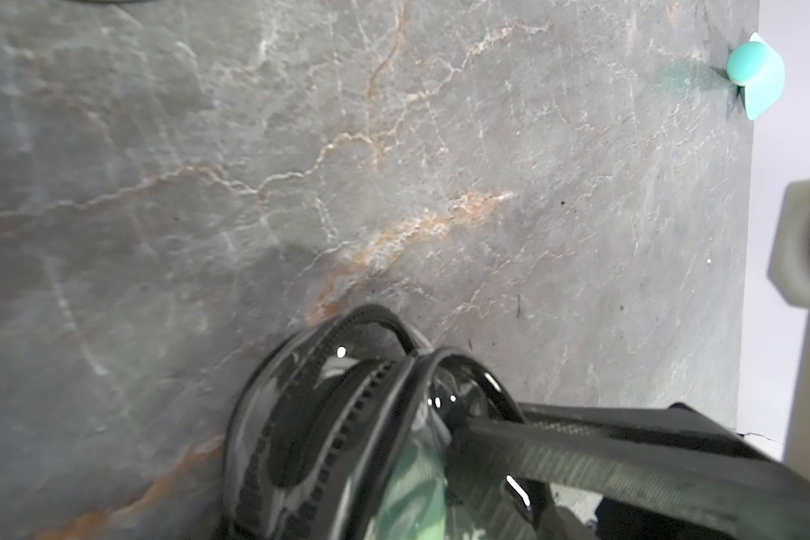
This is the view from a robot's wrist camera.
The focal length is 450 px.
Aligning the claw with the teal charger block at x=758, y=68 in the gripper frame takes 287 mm to the right and 73 mm up.
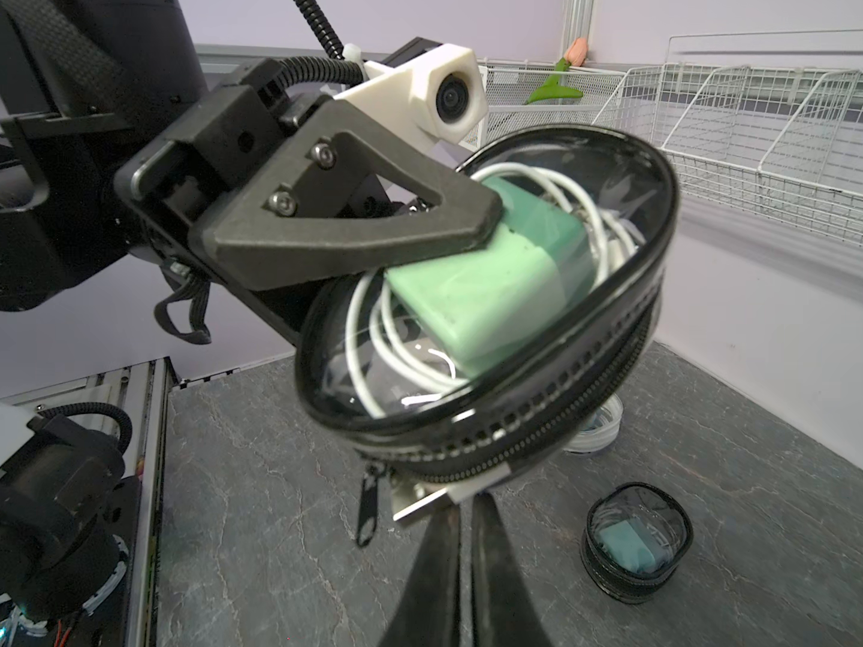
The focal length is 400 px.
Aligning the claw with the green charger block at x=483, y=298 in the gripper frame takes 5 mm to the right and 45 mm up.
